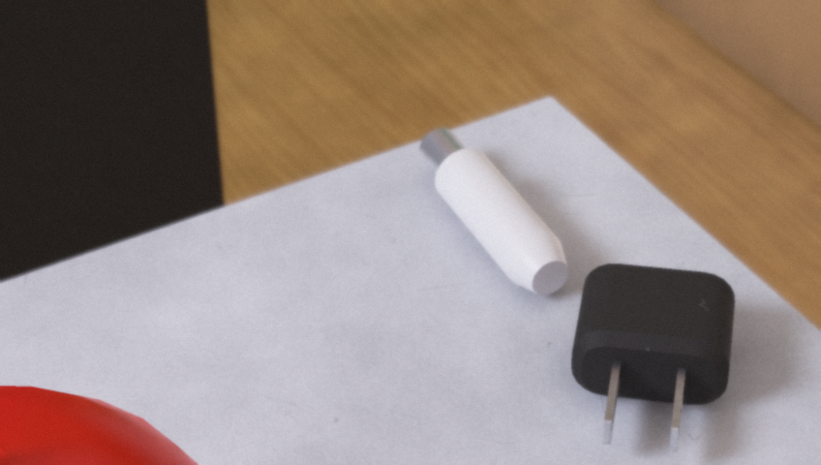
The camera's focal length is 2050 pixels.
**Which sits in front relative to the camera, point (37, 449) or the plug at pixel (495, 213)?**
point (37, 449)

**Measure how far point (444, 125) and the plug at pixel (495, 213) are from each other.**
approx. 130.5 centimetres

**If you measured from the camera, would point (26, 219) or point (358, 114) be closer?**
point (26, 219)

